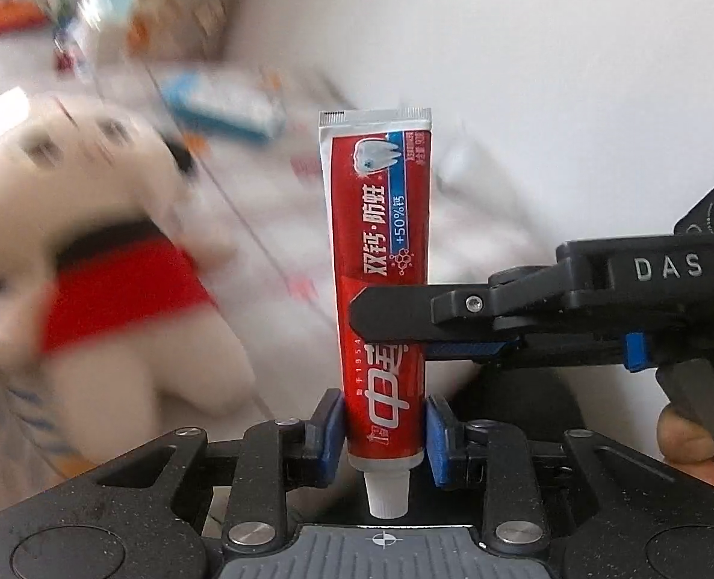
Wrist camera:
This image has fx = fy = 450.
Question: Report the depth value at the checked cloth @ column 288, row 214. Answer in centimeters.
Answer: ~36.9 cm

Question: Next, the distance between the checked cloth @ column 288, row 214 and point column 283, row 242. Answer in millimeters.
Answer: ~38 mm

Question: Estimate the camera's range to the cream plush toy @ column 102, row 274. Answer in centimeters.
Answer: ~17.2 cm

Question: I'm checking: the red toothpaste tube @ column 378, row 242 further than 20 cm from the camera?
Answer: no

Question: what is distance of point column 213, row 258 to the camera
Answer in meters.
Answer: ~0.219 m

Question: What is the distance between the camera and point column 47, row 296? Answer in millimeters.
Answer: ~158 mm

